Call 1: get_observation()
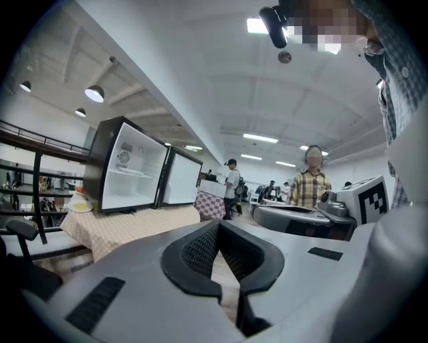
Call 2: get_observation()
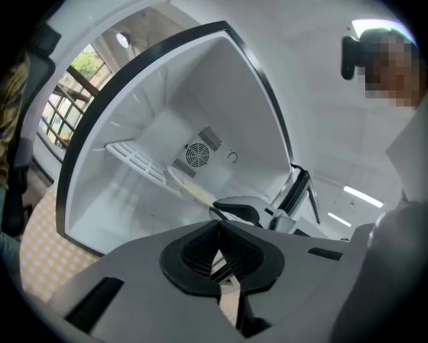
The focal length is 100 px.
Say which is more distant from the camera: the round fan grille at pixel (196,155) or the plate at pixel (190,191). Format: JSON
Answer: {"result": "round fan grille"}
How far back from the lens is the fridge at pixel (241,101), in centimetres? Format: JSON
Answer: {"result_cm": 19}
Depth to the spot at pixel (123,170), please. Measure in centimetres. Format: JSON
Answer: {"result_cm": 24}
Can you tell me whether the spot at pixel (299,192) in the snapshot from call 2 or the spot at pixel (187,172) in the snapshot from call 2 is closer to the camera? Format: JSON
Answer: {"result": "spot at pixel (299,192) in the snapshot from call 2"}
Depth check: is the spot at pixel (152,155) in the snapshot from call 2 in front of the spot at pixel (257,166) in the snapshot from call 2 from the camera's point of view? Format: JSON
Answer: {"result": true}
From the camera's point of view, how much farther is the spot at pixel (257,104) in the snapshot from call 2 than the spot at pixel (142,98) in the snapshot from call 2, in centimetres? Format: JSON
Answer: {"result_cm": 8}
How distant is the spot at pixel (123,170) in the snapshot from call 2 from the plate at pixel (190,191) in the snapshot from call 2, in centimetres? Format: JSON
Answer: {"result_cm": 24}
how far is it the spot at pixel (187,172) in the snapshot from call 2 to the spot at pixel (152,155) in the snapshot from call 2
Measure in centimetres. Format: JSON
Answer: {"result_cm": 12}
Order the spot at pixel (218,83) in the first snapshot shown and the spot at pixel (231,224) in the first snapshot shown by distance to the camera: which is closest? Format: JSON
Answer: {"result": "spot at pixel (231,224) in the first snapshot shown"}
